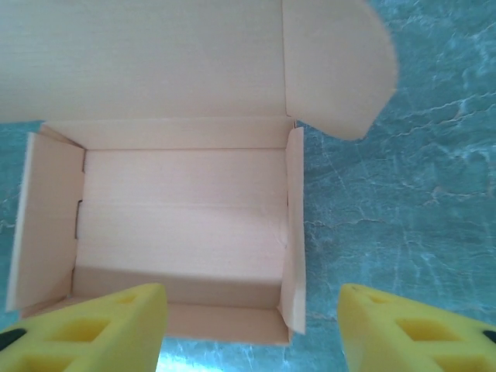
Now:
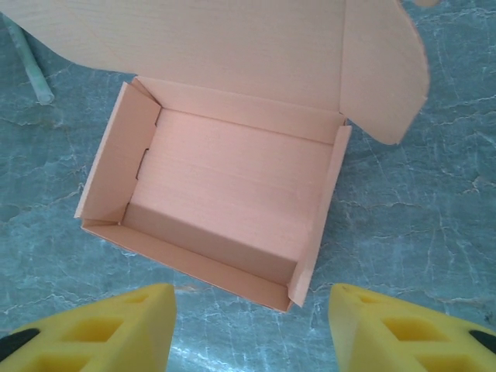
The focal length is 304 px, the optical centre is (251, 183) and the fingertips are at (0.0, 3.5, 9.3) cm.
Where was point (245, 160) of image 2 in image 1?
[197, 185]
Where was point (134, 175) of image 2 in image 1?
[72, 235]
